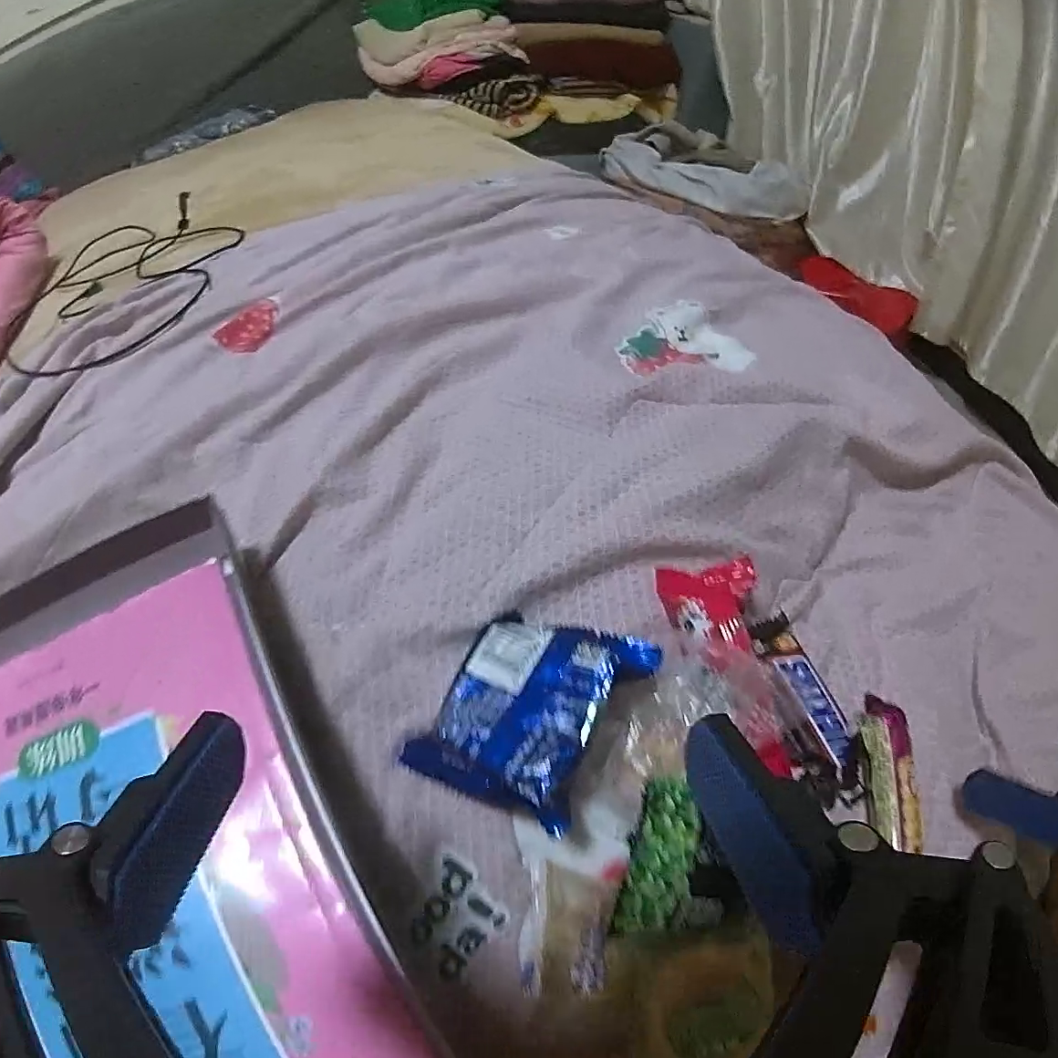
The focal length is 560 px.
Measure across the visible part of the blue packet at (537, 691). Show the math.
True span ≈ 6.4 cm
Edge pixels: (476, 800), (575, 627)
Span in the image = √((575 - 476)² + (800 - 627)²) = 199 px
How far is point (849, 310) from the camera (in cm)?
94.5
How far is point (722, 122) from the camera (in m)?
1.14
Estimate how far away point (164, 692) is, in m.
0.20
